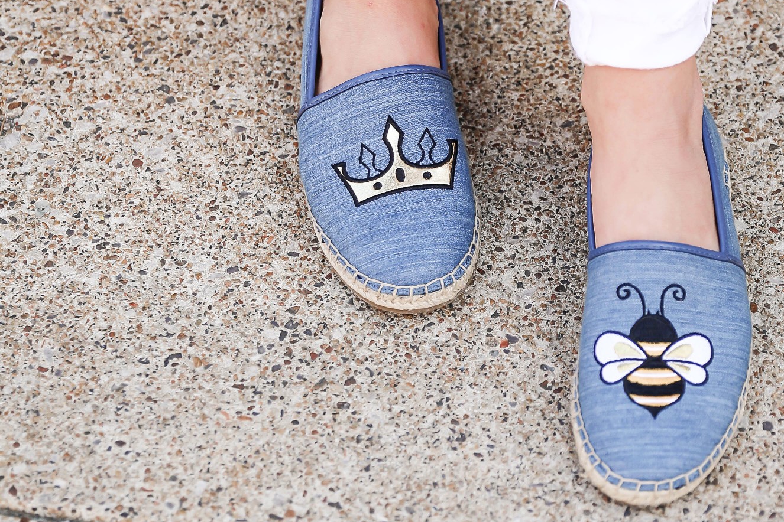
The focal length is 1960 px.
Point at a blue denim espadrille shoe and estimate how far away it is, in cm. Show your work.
Pixel: (664, 356)
Endpoints: (635, 501), (706, 111)
Size in the image = √((706 - 635)² + (501 - 111)²) = 396 px
Actual size ≈ 19.5 cm
Distance from the camera = focal length × actual size / size in the image = 1960 × 19.5 / 396 = 96.5 cm
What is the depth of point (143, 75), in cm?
113.1
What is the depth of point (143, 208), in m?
1.073
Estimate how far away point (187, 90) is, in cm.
112.5
